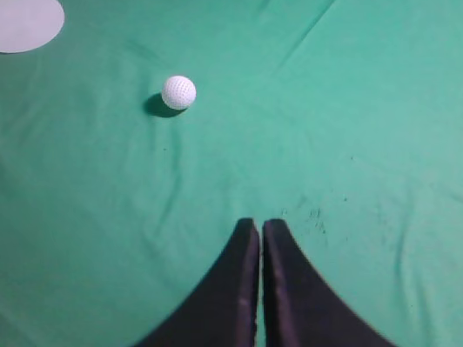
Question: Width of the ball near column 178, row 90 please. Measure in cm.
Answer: Around 3.8 cm.

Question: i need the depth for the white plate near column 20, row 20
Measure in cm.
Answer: Around 61.8 cm.

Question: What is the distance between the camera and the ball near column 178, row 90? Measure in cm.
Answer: Around 49.6 cm.

